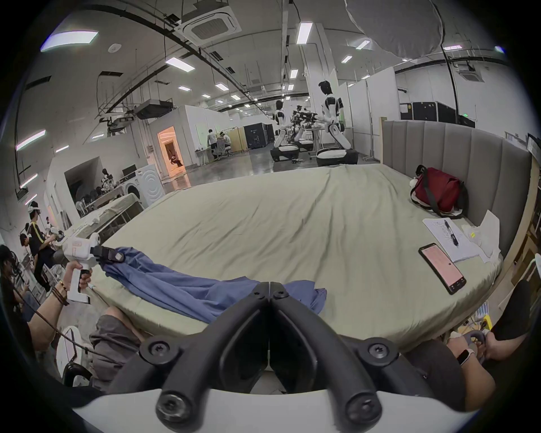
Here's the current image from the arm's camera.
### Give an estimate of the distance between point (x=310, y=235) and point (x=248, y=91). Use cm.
That's roughly 910.2 centimeters.

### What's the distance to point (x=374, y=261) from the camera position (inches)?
I'd say 12.8 inches.

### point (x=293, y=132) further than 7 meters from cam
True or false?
False

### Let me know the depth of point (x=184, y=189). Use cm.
I'd estimate 132.3 centimeters.

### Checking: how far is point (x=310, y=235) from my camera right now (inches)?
It's roughly 18.1 inches from the lens.

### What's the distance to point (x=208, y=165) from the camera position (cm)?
The camera is 621.2 centimeters from point (x=208, y=165).

